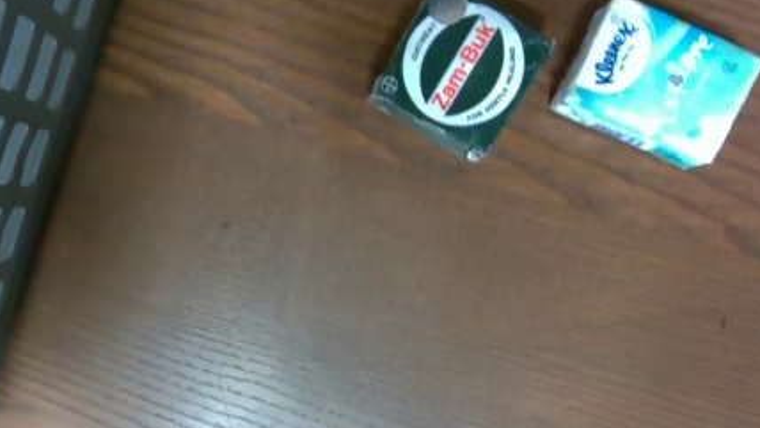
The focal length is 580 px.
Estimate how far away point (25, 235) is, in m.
0.28
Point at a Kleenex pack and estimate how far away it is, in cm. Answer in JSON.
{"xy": [659, 80], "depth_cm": 25.7}
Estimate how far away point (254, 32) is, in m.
0.29
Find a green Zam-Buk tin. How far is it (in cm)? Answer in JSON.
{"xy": [469, 55], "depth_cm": 26.3}
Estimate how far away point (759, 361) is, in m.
0.30
